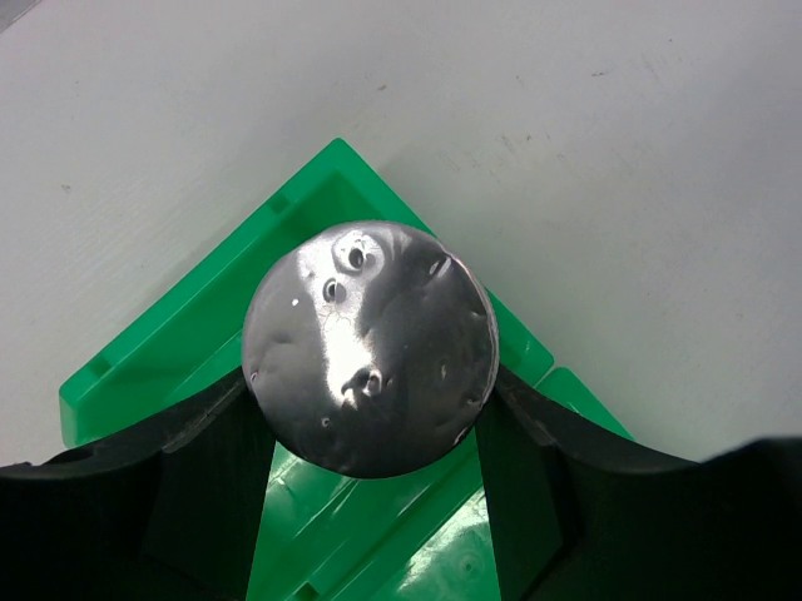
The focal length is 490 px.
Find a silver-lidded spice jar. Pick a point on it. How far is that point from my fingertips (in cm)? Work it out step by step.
Where the fingertips would meet: pixel (378, 364), depth: about 14.9 cm
Silver-lidded spice jar: pixel (371, 348), depth: about 10.4 cm
Forward = object depth - fingertip depth = 10.4 - 14.9 = -4.5 cm
Right of the fingertips: about 0.0 cm
Down from the fingertips: about -0.8 cm
Distance = sqrt(forward^2 + right^2 + down^2) = sqrt((-4.5)^2 + 0.0^2 + (-0.8)^2) = 4.6 cm
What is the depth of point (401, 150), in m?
0.265
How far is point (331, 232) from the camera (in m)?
0.109
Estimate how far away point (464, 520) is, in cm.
24.8
